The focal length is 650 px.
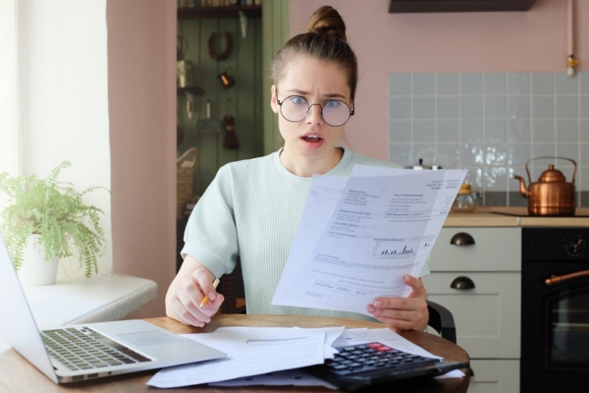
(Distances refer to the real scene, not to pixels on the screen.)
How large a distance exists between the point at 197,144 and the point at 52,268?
3166 millimetres

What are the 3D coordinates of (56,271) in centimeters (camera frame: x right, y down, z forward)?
(-65, 21, 178)

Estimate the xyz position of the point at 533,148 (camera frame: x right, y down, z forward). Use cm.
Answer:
(118, -24, 322)

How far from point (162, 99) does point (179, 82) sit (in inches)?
89.9

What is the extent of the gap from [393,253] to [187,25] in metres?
4.28

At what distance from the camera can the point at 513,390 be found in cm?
265

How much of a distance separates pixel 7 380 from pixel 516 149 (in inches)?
112

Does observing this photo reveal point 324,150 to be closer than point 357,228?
No

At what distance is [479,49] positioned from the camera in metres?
3.23

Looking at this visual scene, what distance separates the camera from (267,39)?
11.7ft

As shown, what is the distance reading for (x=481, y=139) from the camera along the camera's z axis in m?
3.24

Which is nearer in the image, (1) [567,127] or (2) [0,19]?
(2) [0,19]

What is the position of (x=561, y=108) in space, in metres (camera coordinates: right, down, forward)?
(1.32, -0.43, 3.21)

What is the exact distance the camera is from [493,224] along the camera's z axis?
2.65m

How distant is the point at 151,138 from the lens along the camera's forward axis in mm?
2281

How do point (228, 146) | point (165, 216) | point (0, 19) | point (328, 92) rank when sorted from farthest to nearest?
point (228, 146)
point (165, 216)
point (0, 19)
point (328, 92)

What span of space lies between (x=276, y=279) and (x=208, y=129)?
3398mm

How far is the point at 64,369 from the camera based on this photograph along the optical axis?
2.63 feet

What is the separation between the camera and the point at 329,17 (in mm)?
1539

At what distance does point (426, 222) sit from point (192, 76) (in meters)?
4.09

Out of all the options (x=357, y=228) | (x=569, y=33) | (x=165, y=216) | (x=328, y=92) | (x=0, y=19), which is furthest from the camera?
(x=569, y=33)

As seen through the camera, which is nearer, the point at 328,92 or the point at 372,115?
the point at 328,92

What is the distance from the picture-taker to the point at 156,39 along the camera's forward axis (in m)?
2.36
